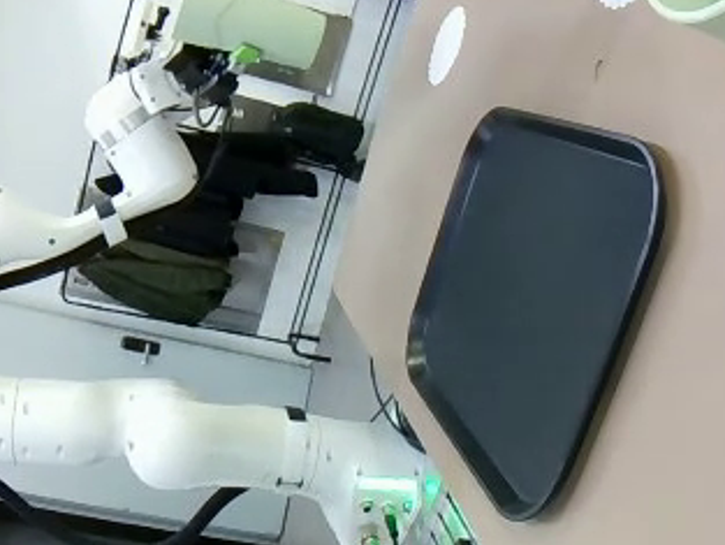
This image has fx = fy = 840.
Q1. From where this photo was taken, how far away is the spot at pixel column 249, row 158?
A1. Looks like 413 centimeters.

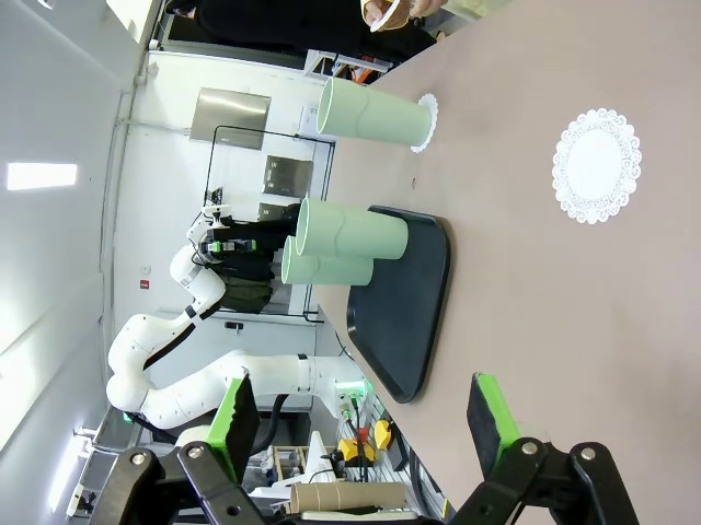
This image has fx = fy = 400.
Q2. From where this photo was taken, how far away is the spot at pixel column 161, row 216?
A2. Looks like 393 centimeters.

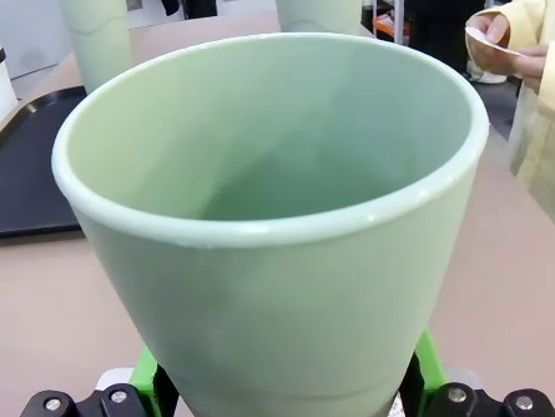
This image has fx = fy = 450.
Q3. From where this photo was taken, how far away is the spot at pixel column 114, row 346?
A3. Looks like 25 centimeters.

